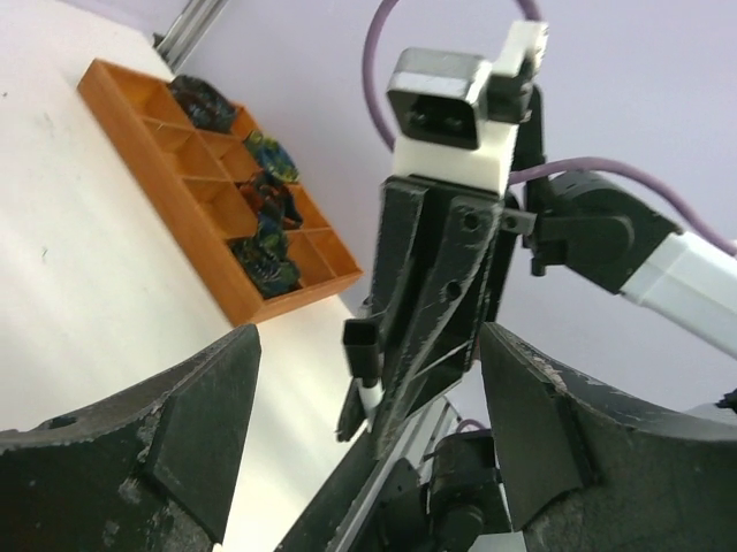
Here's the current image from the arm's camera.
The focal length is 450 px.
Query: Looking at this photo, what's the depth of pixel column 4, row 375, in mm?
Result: Its depth is about 292 mm.
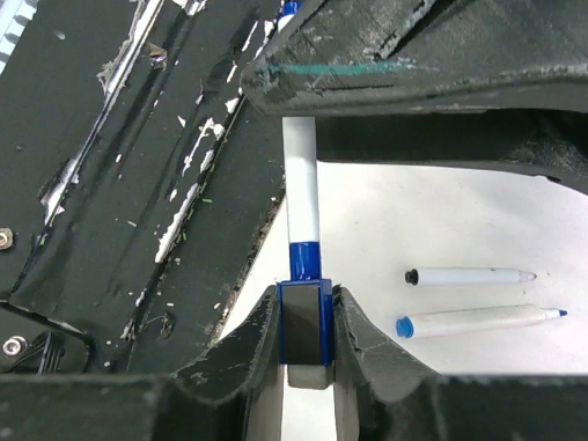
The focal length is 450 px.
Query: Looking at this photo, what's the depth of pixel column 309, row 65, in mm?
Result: Its depth is about 108 mm.
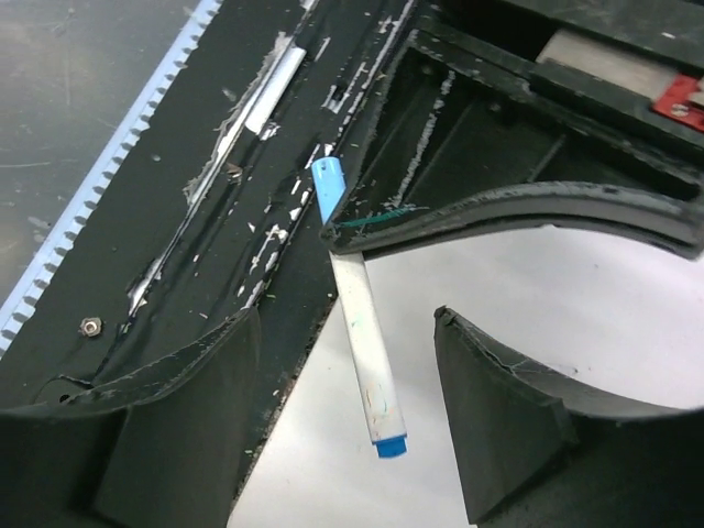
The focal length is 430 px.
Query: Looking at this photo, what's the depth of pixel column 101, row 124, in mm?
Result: Its depth is about 268 mm.
